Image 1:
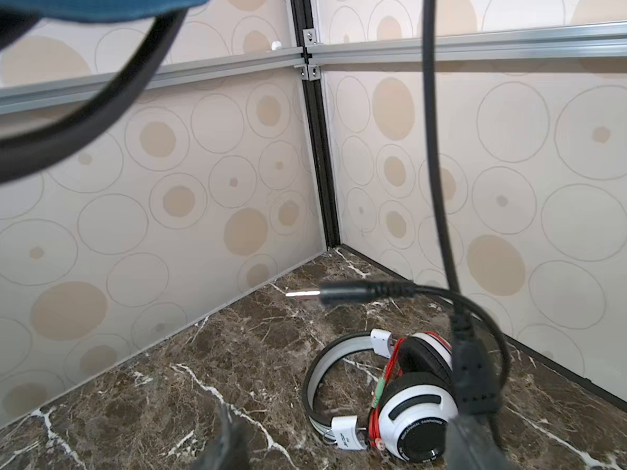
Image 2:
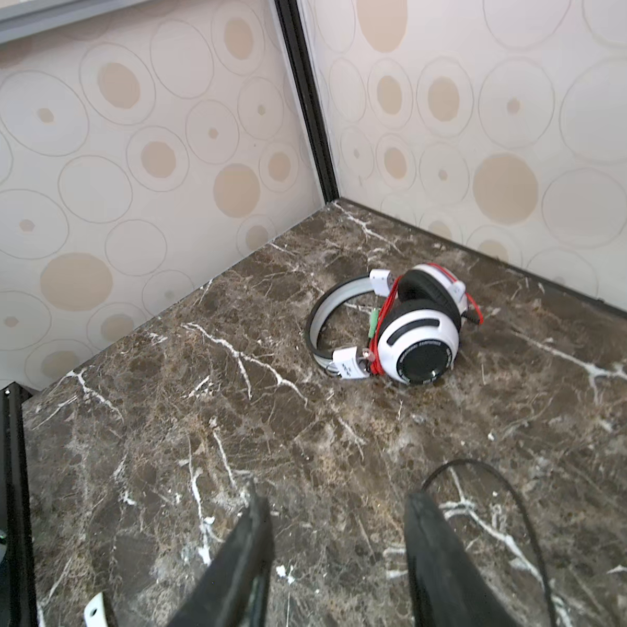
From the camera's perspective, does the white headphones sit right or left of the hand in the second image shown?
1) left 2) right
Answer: 2
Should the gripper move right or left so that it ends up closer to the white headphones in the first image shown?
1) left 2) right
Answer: 2
